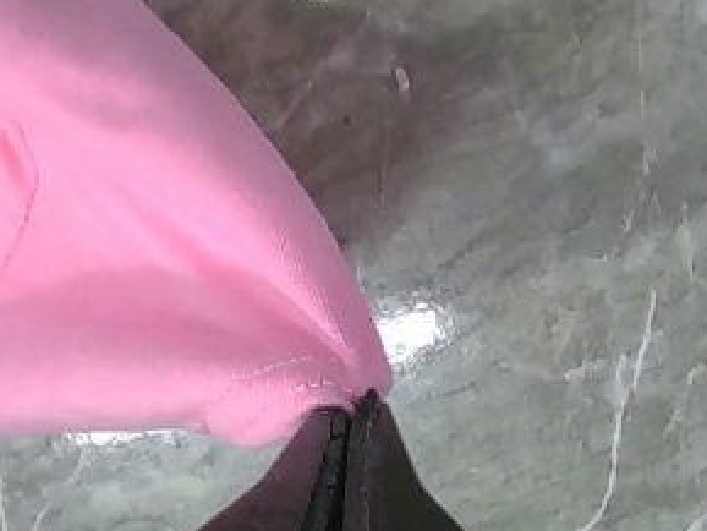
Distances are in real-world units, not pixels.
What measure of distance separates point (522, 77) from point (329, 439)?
18.5 centimetres

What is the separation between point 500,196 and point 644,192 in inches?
1.68

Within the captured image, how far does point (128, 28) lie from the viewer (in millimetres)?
292

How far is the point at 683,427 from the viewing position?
301 mm

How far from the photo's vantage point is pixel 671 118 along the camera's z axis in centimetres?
27.5

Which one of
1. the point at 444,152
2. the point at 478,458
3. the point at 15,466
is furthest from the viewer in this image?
the point at 15,466

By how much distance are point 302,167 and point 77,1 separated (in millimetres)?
86

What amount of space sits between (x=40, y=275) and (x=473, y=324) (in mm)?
158

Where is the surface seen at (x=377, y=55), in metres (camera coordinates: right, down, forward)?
(0.007, -0.063, 0.290)

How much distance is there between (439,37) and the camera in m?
0.285

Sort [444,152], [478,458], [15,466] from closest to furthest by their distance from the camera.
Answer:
1. [444,152]
2. [478,458]
3. [15,466]

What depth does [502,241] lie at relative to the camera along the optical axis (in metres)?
0.298

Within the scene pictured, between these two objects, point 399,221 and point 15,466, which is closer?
point 399,221

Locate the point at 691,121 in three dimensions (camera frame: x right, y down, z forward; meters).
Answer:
(0.097, -0.041, 0.274)

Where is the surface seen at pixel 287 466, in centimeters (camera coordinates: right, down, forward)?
(-0.8, 2.3, 11.2)

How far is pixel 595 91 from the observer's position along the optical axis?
0.913ft

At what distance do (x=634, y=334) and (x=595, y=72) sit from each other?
0.081 meters

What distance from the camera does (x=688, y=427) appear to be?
0.300 m

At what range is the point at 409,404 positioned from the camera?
32.1 centimetres

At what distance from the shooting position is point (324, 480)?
107mm

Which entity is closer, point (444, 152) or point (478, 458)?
point (444, 152)

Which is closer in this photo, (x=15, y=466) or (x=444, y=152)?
(x=444, y=152)

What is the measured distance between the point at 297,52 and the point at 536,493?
0.163m
